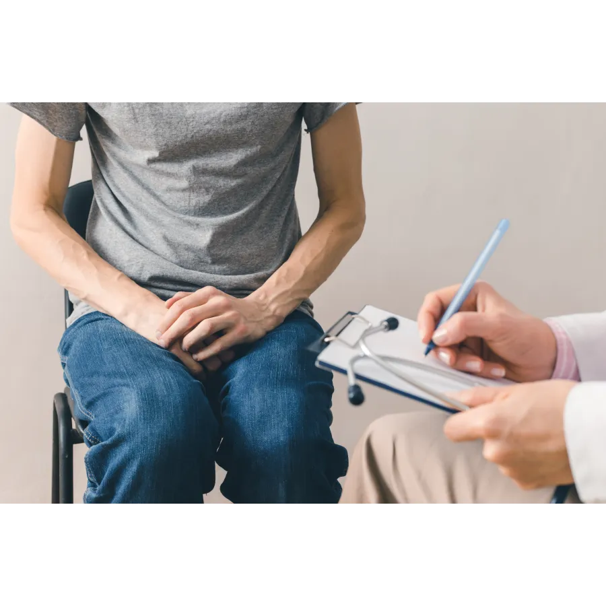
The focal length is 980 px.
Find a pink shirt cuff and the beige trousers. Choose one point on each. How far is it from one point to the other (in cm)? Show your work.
Pink shirt cuff: at (563, 354), depth ≈ 100.6 cm
Beige trousers: at (427, 468), depth ≈ 97.9 cm
Difference across the image ≈ 18.3 cm
Depth difference = 100.6 - 97.9 = 2.7 cm
Distance = √(difference across the image² + depth difference²) = √(18.3² + 2.7²) = 18.5 cm
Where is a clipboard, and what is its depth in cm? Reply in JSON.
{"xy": [390, 347], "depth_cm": 102.1}
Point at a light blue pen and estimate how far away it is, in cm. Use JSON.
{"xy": [472, 275], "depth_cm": 98.0}
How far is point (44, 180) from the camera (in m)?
1.370
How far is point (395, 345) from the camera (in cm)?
103.0
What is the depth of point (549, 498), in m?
0.934
